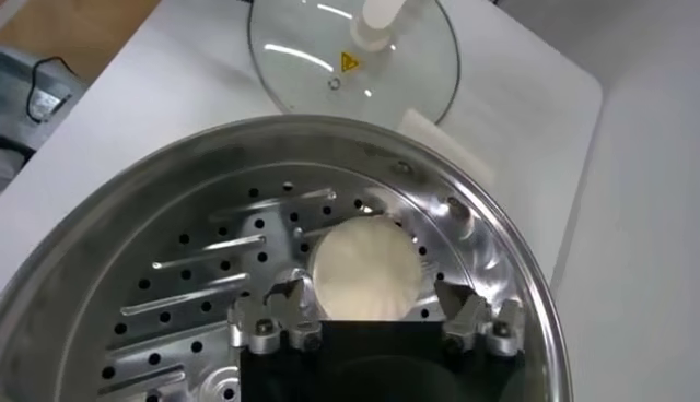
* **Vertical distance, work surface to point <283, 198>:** 6.1 inches.
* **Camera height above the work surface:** 16.1 inches.
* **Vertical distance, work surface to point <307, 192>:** 6.1 inches.
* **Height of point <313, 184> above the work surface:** 6.1 inches.
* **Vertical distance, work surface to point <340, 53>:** 0.0 inches.
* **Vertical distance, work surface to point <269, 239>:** 6.1 inches.
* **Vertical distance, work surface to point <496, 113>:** 0.0 inches.
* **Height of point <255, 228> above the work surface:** 6.1 inches.
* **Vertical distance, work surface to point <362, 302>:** 7.3 inches.
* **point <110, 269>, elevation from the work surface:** 6.5 inches.
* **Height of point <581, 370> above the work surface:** 2.7 inches.
